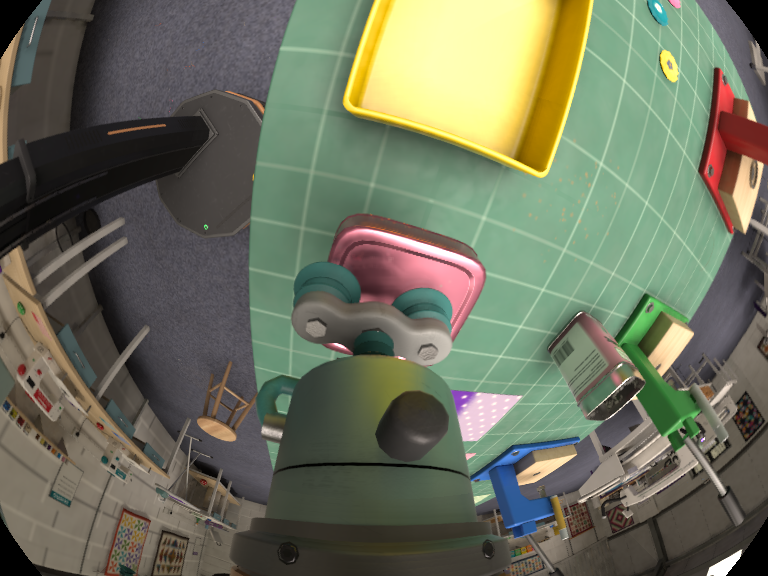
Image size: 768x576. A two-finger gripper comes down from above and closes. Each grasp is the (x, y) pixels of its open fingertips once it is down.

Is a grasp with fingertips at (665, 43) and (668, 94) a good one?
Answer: No

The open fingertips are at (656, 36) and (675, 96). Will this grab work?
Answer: Yes

